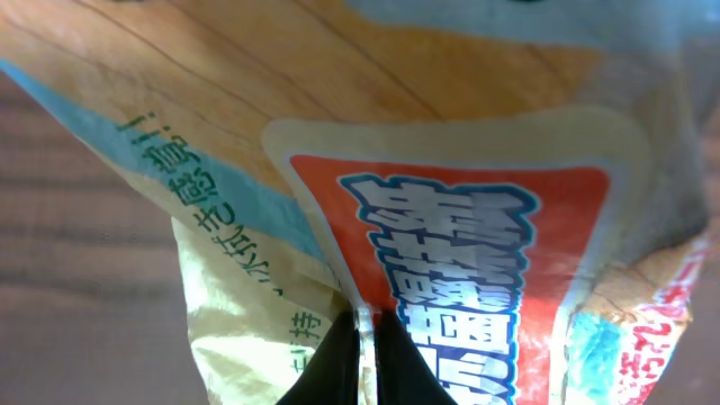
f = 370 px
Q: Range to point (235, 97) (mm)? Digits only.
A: 93
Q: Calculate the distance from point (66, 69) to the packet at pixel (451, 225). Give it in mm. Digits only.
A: 103
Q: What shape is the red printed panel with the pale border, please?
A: Roughly rectangular with rounded corners
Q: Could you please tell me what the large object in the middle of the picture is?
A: It is a crinkled, shiny packet with Chinese or Japanese-style characters printed on it.
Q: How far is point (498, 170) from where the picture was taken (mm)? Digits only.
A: 99
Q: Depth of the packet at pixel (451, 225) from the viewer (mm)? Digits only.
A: 99
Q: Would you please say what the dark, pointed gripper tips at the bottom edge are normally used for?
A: They are normally used for grasping and picking up objects.
